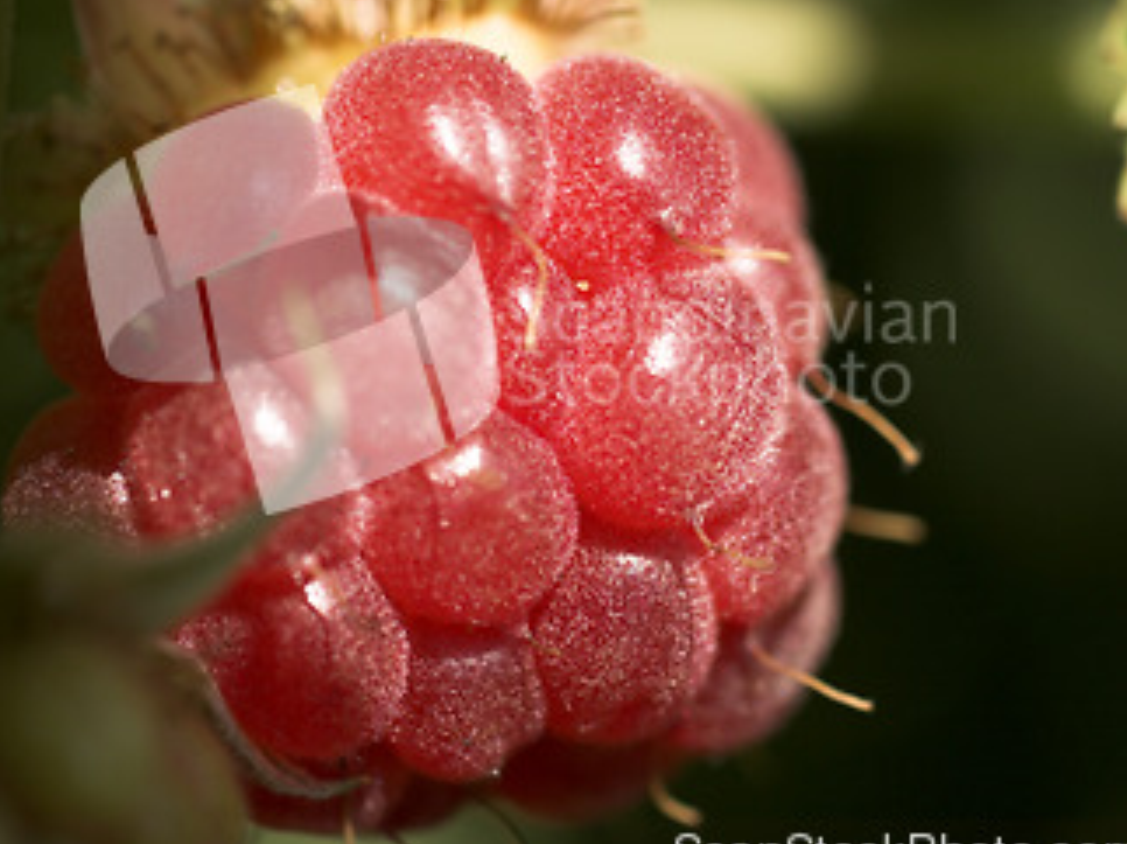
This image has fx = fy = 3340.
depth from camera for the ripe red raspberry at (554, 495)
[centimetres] Around 7 cm.
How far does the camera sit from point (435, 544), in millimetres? Around 70 mm.
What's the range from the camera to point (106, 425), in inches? Around 3 in.
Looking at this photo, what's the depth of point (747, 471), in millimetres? Around 73 mm.
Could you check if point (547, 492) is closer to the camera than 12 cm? Yes.
